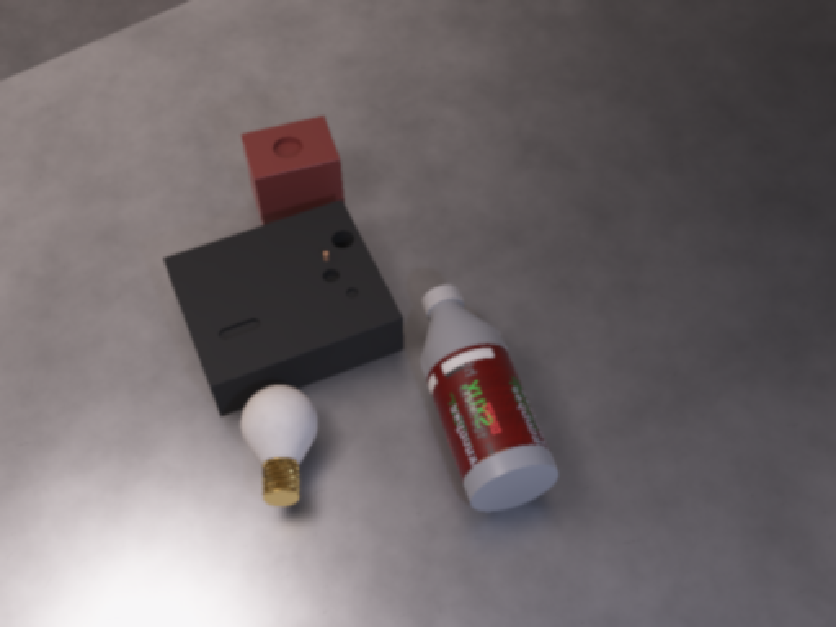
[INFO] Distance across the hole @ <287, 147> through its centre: 0.024 metres
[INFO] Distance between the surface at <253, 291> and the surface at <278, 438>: 0.128 metres
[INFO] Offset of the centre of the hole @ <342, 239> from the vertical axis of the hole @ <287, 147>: 0.086 metres
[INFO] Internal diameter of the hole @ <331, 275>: 0.013 metres
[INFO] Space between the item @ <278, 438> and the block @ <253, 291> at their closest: 0.010 metres
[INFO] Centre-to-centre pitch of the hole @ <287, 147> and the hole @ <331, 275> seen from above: 0.115 metres
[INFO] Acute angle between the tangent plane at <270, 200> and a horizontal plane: 90 degrees
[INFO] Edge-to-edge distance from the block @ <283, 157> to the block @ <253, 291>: 0.018 metres
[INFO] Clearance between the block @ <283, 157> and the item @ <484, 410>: 0.129 metres
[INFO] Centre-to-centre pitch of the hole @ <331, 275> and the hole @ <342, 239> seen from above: 0.036 metres
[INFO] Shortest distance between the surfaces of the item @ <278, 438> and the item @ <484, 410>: 0.083 metres
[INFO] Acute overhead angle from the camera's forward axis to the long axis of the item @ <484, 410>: 17 degrees
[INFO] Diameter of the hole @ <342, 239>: 0.018 metres
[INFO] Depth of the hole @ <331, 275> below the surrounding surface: 0.009 metres
